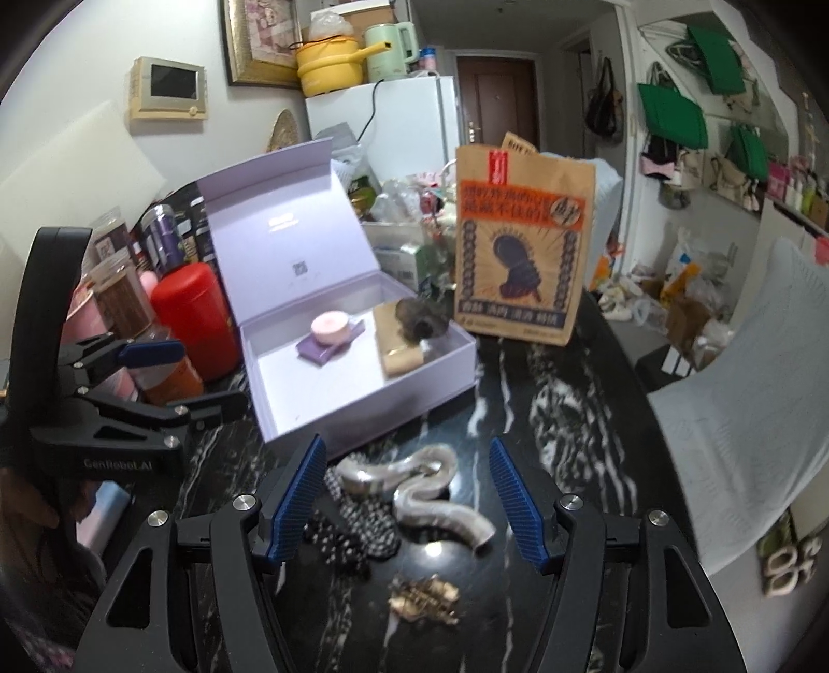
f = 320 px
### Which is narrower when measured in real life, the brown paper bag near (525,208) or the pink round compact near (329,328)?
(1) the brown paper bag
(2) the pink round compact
(2)

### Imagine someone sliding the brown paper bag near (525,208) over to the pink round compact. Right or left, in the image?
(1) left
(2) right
(1)

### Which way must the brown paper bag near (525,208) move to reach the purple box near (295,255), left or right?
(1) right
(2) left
(2)

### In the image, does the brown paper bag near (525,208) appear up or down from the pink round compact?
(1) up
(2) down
(1)

